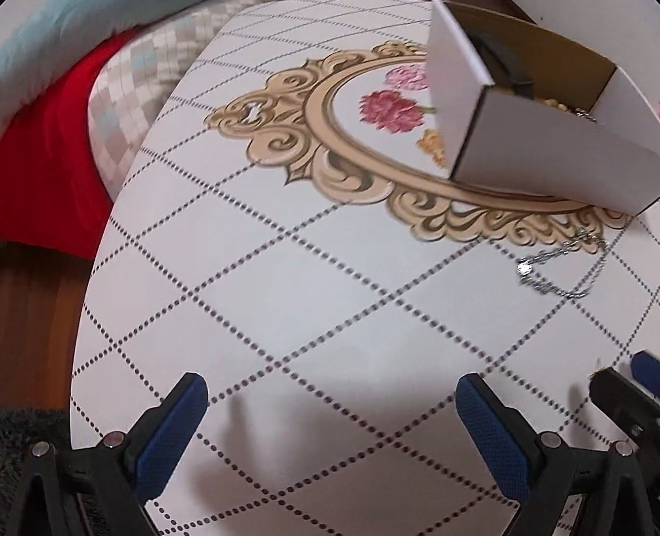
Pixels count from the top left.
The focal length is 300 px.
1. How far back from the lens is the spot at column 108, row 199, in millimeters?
269 mm from the camera.
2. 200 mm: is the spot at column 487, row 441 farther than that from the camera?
No.
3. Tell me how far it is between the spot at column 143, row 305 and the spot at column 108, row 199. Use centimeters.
Approximately 21.4 cm.
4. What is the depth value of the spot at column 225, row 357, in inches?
Approximately 5.3 in.
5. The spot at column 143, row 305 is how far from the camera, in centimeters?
About 14.8 cm.
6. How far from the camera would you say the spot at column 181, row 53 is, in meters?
0.252 m or so.
